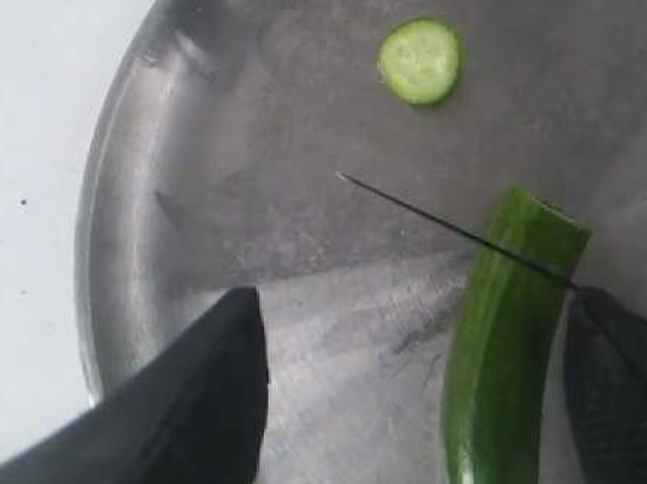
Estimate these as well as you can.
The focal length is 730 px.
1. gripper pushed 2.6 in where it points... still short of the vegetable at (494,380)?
No.
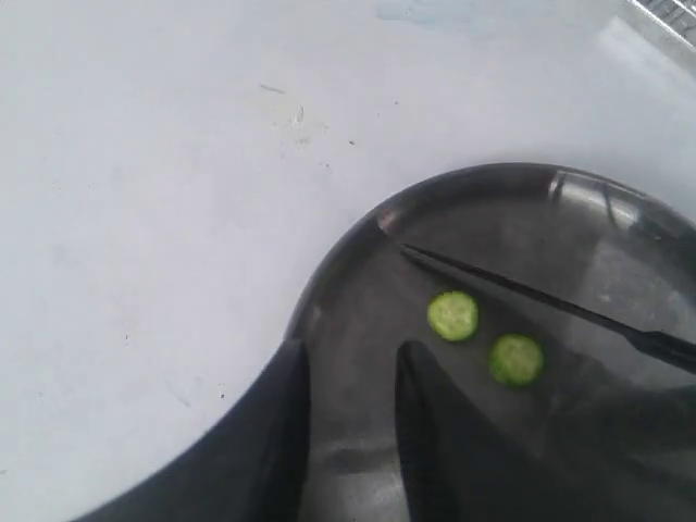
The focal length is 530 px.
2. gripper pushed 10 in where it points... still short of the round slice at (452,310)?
No.
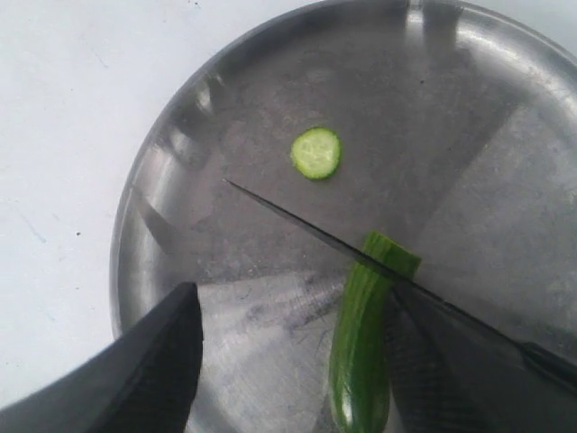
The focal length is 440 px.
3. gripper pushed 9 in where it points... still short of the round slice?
No.
